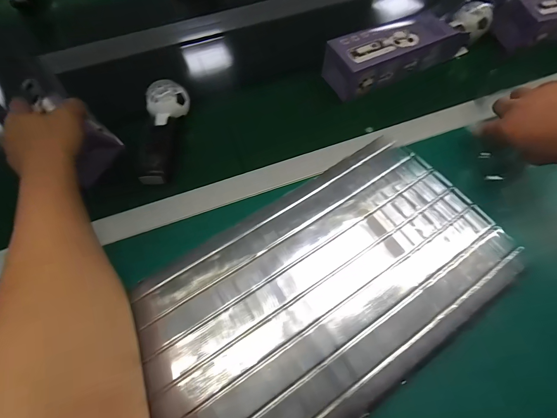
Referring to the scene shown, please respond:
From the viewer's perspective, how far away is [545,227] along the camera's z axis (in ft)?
1.207

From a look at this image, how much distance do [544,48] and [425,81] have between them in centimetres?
17.9

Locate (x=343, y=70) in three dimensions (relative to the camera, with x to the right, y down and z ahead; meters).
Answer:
(0.099, -0.212, 0.441)

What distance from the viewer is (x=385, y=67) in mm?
439

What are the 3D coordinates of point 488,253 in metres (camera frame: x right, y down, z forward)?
(0.182, 0.039, 0.251)

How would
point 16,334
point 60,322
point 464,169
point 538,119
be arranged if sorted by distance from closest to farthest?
point 16,334
point 60,322
point 538,119
point 464,169

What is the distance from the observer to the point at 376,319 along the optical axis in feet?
0.764

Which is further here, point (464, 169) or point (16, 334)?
point (464, 169)

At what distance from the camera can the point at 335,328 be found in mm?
231

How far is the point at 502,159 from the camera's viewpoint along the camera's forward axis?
0.383m

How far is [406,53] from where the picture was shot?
0.441 meters

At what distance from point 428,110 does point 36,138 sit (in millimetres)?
615

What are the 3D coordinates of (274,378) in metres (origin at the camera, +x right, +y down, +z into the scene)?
(-0.003, 0.124, 0.212)

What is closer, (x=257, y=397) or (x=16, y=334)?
(x=16, y=334)

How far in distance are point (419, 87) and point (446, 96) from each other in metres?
0.052

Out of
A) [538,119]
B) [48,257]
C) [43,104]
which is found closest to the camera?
[48,257]

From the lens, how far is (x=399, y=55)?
43.7cm

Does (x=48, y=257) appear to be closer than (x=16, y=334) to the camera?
No

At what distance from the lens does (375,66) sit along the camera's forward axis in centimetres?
42.9

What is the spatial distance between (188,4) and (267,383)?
0.922 meters

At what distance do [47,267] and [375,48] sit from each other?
1.557 ft

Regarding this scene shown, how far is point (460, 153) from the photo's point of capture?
1.324 feet

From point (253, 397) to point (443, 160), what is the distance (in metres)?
0.382
